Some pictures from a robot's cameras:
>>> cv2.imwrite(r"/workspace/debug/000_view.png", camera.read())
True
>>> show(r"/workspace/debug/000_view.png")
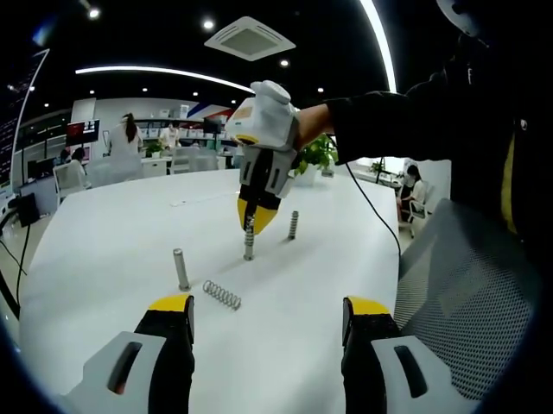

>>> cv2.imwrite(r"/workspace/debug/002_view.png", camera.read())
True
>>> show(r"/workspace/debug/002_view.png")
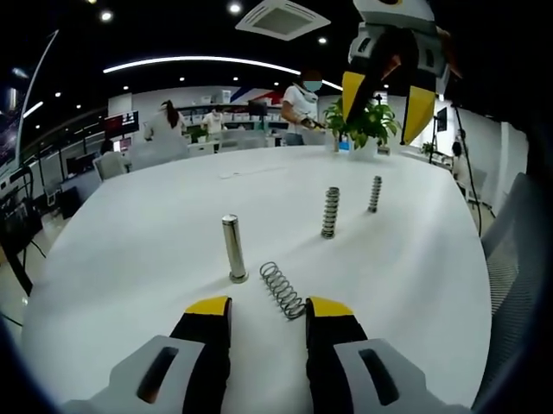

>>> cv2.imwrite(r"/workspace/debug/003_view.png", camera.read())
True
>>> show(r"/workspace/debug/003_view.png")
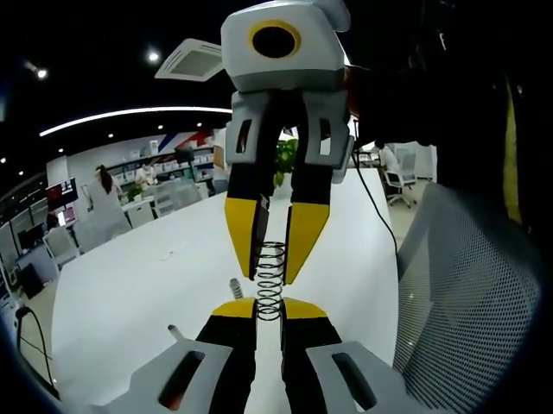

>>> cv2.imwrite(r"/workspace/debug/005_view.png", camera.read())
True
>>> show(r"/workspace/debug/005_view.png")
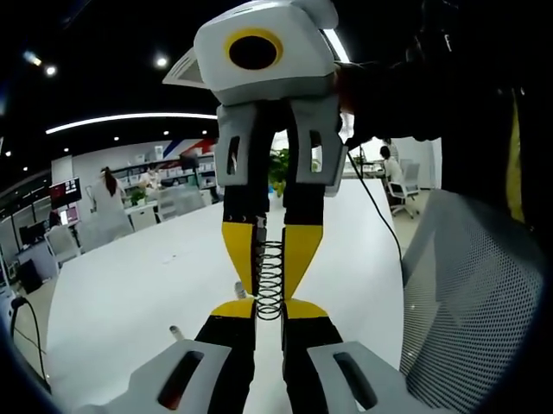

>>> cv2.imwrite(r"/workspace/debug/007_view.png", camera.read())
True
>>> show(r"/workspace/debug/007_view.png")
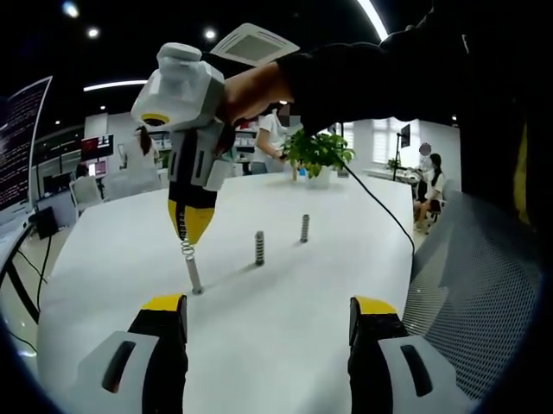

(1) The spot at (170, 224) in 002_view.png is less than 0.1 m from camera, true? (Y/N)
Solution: N
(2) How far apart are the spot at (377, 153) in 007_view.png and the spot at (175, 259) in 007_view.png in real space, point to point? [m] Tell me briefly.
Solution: It comes to 5.1 m.
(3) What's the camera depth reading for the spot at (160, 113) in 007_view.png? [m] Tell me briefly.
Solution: I'd estimate 0.1 m.
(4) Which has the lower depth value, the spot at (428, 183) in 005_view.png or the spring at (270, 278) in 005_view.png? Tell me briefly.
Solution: The spring at (270, 278) in 005_view.png is closer.
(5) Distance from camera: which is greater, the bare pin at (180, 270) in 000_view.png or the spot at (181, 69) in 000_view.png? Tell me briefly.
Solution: The spot at (181, 69) in 000_view.png, by depth.
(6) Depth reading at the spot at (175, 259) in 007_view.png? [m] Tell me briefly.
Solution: Close to 0.3 m.
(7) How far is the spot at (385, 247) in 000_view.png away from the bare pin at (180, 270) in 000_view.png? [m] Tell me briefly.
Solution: About 0.4 m apart.
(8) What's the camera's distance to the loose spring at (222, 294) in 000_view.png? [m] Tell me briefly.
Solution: Roughly 0.2 m from the viewpoint.
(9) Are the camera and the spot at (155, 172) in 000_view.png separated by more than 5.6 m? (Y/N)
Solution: N
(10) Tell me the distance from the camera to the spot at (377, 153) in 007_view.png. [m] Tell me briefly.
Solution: It's 4.1 m away.
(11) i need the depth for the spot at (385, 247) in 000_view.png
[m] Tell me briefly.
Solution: Its depth is about 0.4 m.
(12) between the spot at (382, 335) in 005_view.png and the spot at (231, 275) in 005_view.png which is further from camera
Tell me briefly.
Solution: The spot at (231, 275) in 005_view.png is more distant.
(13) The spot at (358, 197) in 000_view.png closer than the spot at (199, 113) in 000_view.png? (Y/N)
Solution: Y
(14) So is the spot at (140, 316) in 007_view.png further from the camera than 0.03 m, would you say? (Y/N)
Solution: Y
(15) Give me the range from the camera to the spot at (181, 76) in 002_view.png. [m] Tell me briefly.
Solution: About 3.6 m from the camera.
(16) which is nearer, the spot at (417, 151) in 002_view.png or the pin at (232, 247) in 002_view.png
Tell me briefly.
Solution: The pin at (232, 247) in 002_view.png is closest.
